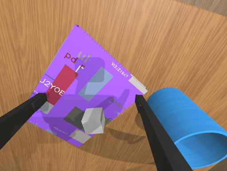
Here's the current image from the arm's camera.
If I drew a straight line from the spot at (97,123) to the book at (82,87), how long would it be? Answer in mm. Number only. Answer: 61
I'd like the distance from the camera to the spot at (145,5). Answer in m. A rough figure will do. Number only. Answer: 0.13
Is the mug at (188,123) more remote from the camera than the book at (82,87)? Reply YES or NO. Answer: NO
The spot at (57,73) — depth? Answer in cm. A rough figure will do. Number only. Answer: 16
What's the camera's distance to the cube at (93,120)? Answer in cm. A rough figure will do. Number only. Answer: 16
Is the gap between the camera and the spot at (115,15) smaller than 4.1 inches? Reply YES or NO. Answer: NO
